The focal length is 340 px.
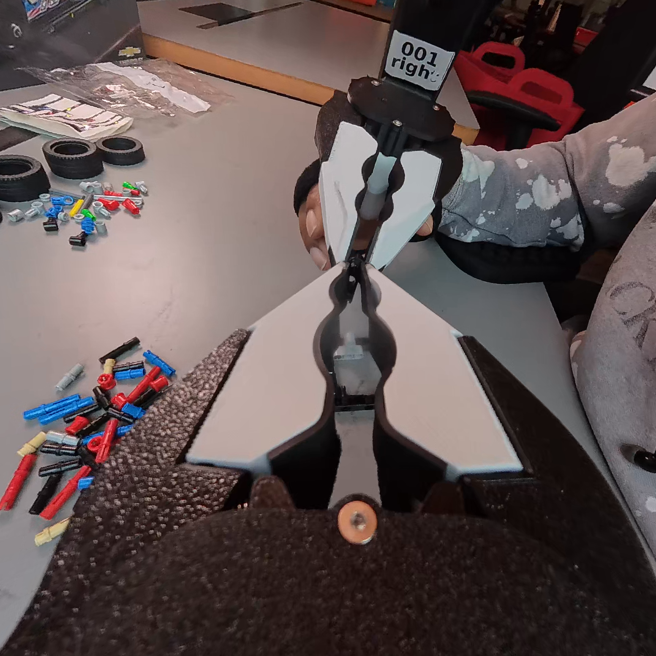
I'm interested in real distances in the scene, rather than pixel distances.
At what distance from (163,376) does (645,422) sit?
1.034 feet

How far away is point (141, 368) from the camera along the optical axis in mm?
227

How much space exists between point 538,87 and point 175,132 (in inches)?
35.46

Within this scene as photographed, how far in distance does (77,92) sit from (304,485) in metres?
0.535

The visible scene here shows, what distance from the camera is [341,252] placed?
0.155 m

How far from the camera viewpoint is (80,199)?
1.055ft

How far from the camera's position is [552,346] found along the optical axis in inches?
11.82

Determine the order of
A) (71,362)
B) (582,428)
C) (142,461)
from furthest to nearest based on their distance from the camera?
(582,428), (71,362), (142,461)

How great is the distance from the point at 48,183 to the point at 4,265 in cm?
10.6

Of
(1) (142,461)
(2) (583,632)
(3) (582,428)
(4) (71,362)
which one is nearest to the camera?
(2) (583,632)

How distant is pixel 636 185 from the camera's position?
28.0cm

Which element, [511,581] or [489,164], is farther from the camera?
[489,164]

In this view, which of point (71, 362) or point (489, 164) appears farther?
point (489, 164)

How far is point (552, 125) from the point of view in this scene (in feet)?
2.410

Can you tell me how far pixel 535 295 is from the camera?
0.345m

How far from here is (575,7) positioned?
2972 mm

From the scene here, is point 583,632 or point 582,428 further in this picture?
point 582,428

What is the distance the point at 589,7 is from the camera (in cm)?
375.4

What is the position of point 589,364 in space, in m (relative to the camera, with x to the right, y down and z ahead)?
(0.211, 0.028, 0.258)

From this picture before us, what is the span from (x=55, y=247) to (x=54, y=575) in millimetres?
305

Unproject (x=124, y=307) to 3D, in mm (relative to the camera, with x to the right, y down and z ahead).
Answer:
(-144, -17, 258)

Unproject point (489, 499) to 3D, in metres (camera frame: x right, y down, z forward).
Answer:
(0.028, 0.029, 0.059)
